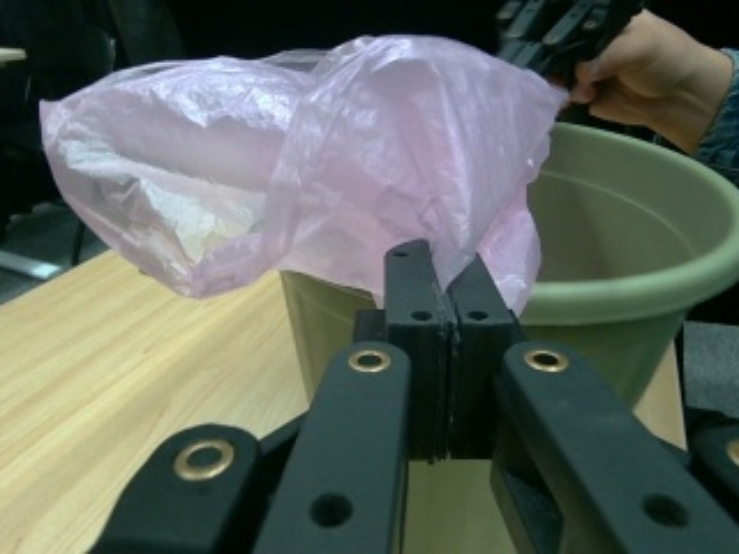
**distance from camera to the spot at (469, 118), in centimetres? A rough figure will do. Return JSON.**
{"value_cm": 12}

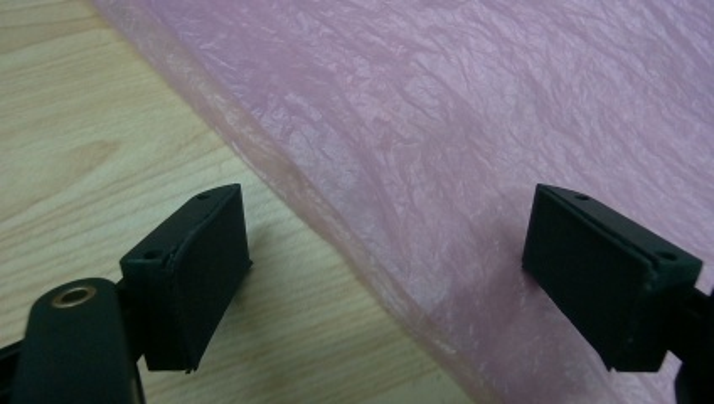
**distance from camera to the spot at (7, 295), in centimetres? A rough figure will do. Return JSON.**
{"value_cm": 10}

